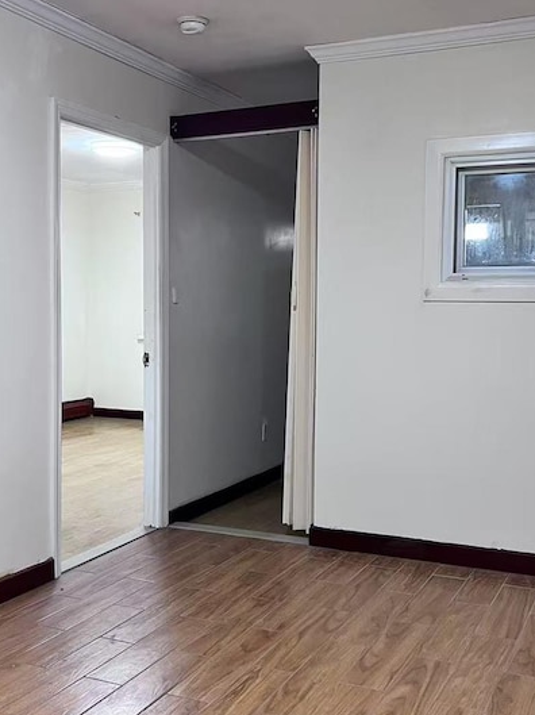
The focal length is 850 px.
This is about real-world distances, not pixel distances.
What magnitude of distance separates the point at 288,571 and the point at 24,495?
4.18 feet

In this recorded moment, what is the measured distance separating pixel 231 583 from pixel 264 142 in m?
3.19

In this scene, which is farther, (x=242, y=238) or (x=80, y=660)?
(x=242, y=238)

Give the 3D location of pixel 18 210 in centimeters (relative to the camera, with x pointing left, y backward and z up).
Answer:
(107, -366, 63)

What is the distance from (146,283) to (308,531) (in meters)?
1.62

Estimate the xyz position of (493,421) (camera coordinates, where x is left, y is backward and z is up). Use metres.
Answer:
(-1.08, -4.05, -0.30)

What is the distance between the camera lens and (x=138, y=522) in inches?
198

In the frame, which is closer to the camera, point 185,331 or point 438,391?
point 438,391

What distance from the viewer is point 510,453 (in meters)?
4.03

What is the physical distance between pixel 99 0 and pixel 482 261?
2.11 metres

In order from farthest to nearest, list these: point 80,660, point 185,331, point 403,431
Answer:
1. point 185,331
2. point 403,431
3. point 80,660

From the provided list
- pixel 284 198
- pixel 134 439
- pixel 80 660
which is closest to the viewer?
pixel 80 660

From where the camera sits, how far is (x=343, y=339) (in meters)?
4.35

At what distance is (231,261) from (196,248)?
47 centimetres

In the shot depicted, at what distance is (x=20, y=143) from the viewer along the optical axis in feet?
12.0

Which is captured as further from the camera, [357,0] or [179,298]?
[179,298]

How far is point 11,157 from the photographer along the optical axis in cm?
361

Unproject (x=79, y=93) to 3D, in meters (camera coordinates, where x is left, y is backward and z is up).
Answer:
(0.89, -4.00, 1.24)

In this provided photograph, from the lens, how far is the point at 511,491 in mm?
4036

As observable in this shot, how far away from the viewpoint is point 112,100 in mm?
4253

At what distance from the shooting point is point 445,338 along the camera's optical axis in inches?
163

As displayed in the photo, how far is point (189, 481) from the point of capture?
5.10 metres

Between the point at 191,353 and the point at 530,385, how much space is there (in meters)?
2.02
